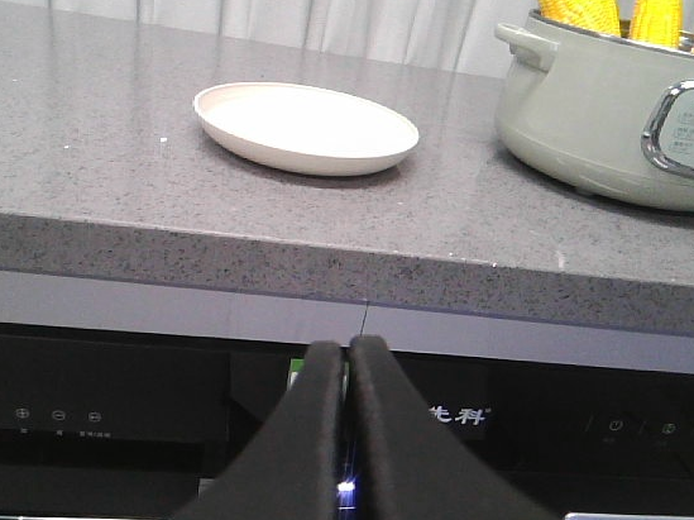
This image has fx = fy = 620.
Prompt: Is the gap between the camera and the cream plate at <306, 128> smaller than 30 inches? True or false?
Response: True.

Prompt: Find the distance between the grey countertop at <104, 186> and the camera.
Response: Somewhere near 16.4 inches.

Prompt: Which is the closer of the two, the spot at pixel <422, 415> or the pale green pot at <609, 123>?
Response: That's the spot at pixel <422, 415>.

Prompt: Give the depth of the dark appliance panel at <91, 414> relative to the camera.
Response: Somewhere near 18.0 inches.

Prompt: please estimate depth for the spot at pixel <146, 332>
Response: About 16.8 inches.

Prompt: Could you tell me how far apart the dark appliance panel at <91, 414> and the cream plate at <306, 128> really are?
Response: Somewhere around 11.7 inches.

